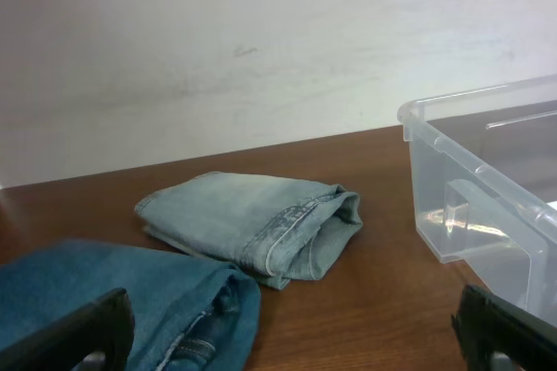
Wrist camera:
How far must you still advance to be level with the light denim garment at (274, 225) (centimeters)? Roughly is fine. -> 20 centimeters from the fingertips.
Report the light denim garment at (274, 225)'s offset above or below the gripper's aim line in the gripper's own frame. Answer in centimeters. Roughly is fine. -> Go 10 centimeters down.
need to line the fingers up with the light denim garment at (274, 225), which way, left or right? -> Looks like left.
